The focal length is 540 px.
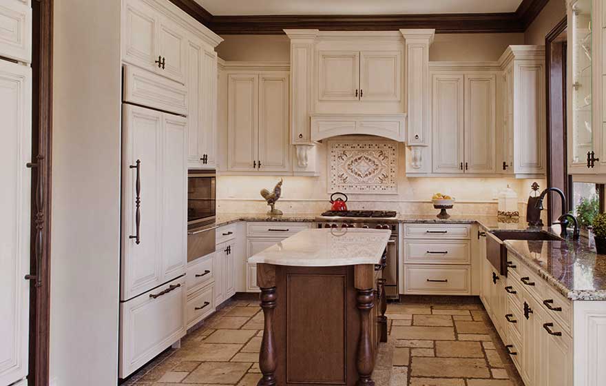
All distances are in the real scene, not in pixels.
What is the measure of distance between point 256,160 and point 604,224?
12.6 ft

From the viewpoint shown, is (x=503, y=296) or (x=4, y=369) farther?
(x=503, y=296)

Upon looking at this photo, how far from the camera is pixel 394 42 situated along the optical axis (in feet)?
19.2

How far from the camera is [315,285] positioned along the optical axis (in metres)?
3.17

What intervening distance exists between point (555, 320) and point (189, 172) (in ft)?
9.71

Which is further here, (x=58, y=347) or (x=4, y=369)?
(x=58, y=347)

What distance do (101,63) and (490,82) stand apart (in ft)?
13.7

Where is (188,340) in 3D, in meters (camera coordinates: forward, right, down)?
(4.44, -0.94, 1.21)

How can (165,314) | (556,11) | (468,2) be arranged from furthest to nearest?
1. (468,2)
2. (556,11)
3. (165,314)

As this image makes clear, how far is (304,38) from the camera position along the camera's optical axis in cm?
588

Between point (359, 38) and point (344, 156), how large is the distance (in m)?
1.35

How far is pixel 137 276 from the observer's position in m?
3.46

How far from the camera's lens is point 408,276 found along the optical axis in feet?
18.7

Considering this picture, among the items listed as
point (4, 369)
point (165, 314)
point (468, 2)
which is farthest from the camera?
point (468, 2)

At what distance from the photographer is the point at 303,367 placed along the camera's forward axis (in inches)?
124

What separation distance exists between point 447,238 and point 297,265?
3156 millimetres

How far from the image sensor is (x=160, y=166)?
12.3 ft

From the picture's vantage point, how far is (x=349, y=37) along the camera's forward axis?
5871 millimetres

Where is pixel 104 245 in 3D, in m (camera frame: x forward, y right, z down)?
(3.30, -1.21, 0.32)

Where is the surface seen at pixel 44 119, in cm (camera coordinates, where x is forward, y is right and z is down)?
(291, -139, -40)

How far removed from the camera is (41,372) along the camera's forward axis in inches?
115

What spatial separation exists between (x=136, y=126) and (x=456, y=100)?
3.74 metres

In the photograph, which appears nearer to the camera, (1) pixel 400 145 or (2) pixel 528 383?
(2) pixel 528 383
